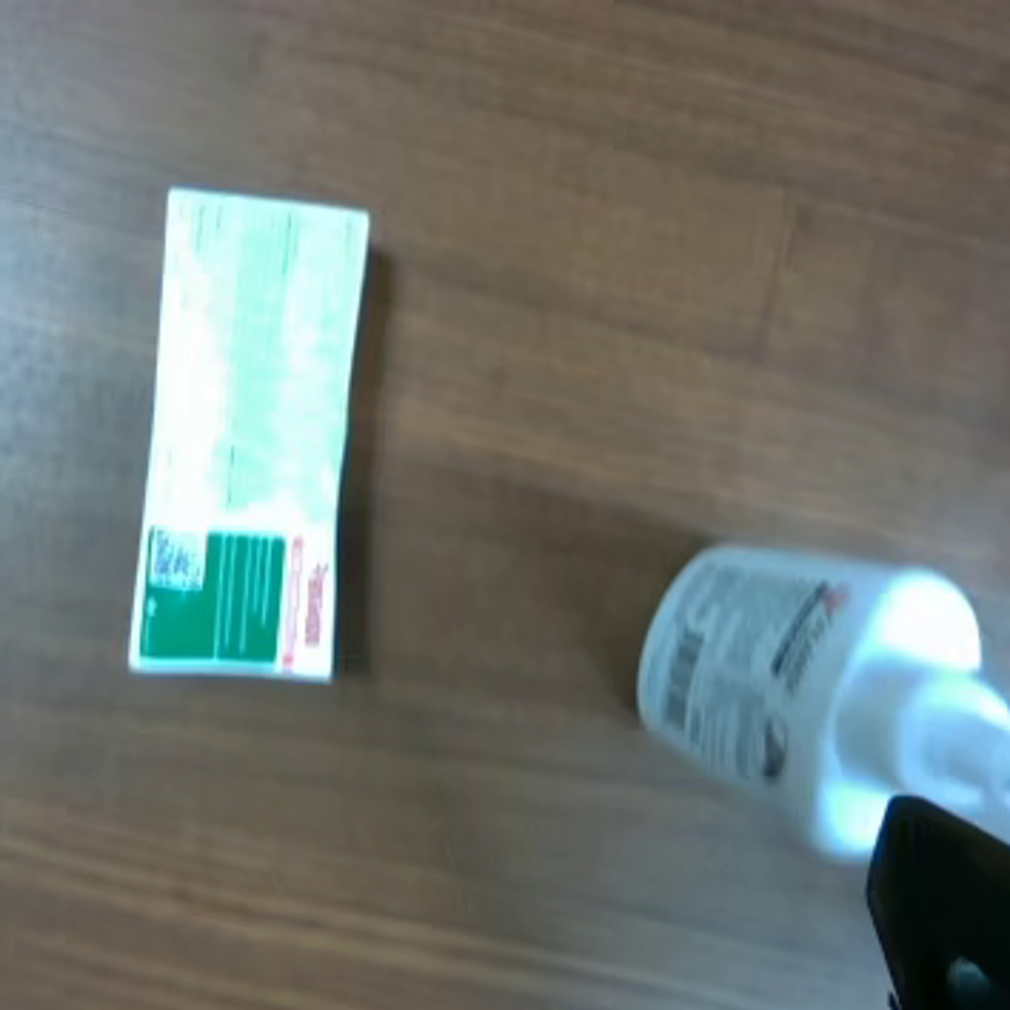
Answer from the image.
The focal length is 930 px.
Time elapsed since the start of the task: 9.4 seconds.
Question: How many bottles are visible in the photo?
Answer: One bottle

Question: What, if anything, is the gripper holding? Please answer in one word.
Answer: Nothing

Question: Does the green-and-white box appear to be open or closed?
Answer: It appears closed

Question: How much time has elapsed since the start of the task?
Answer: The elapsed time is 9.4 seconds.

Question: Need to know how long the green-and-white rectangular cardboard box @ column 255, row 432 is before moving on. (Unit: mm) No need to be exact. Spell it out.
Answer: one hundred nineteen millimetres

